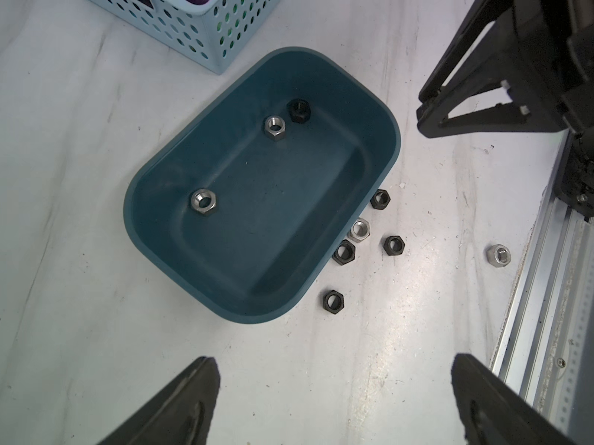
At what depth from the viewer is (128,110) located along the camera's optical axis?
0.292 m

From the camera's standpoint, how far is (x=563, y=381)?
26.7 cm

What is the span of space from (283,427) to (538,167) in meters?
0.461

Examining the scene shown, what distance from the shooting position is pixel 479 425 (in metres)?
0.072

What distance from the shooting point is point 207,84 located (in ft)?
1.009

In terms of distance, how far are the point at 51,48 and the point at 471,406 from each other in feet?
1.487

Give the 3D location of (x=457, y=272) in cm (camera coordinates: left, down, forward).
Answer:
(-19.8, 5.8, 28.6)

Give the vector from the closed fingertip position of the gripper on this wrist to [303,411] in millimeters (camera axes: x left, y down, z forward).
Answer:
(4, 121, 147)

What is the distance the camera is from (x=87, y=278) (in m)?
0.252

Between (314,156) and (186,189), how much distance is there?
0.469 feet

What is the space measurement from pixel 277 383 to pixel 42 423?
7.37 inches

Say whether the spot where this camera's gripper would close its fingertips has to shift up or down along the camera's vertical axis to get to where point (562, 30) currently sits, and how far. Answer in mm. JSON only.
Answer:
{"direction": "up", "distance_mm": 128}

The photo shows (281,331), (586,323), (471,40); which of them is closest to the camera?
(471,40)

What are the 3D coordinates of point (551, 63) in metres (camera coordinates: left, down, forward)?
(-0.113, -0.066, 0.098)

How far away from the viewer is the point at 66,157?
0.275 m

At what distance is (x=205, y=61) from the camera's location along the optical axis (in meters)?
0.302

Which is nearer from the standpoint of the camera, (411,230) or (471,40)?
(471,40)

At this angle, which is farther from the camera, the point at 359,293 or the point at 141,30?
the point at 141,30

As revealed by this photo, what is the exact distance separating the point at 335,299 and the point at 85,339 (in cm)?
22.8

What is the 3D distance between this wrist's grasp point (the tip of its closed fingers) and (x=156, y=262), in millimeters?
158

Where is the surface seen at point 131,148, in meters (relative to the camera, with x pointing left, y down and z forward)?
(0.171, -0.073, 0.283)

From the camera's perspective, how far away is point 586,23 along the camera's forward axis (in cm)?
8.9

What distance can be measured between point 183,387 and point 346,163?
265 mm

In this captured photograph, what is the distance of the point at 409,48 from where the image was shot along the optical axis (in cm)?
35.3

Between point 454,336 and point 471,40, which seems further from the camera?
point 454,336

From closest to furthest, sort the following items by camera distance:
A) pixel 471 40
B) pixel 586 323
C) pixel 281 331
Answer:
pixel 471 40, pixel 281 331, pixel 586 323

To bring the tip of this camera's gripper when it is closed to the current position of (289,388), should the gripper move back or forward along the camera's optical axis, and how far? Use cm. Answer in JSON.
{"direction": "forward", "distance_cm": 15.0}
